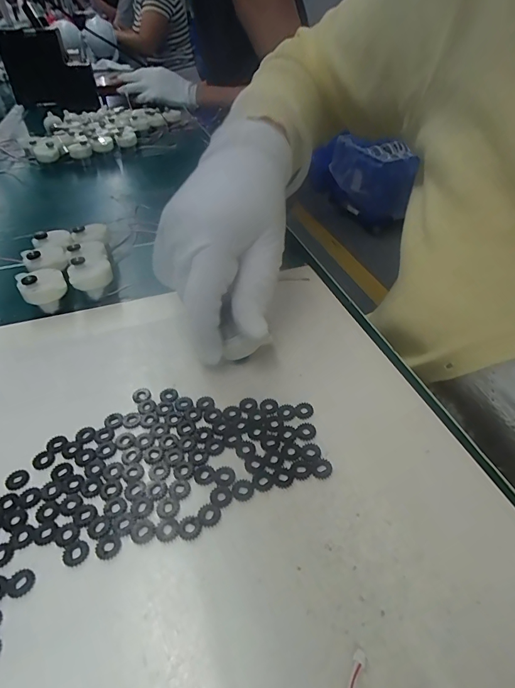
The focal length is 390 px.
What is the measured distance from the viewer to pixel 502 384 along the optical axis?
0.213 metres

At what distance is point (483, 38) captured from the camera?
202 mm

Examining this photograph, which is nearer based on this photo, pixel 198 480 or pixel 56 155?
pixel 198 480

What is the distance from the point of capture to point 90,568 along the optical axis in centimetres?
16.9

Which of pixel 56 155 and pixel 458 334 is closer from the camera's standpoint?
pixel 458 334

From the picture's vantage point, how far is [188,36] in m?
2.016

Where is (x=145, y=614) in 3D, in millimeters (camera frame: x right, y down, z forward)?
(-45, 108, 158)

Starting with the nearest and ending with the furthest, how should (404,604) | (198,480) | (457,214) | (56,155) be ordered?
(404,604), (198,480), (457,214), (56,155)

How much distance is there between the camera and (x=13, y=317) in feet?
1.005

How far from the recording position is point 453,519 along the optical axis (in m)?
0.180

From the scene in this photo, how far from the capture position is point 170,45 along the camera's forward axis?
1.927 metres

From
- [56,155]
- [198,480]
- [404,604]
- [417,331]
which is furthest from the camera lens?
[56,155]

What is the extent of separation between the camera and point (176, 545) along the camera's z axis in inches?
6.93

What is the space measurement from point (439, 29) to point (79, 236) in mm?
303

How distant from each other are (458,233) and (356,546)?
0.565ft

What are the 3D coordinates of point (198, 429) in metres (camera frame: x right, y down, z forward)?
(-0.033, 0.048, 0.221)

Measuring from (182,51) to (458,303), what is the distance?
7.728 feet

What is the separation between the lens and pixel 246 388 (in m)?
0.245

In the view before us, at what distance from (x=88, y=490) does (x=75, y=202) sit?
41.6 centimetres

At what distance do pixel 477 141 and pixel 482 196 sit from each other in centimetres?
3.0

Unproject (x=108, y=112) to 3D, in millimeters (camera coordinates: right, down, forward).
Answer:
(-273, -422, 719)

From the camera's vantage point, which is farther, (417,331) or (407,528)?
(417,331)

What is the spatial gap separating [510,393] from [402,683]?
0.145 meters
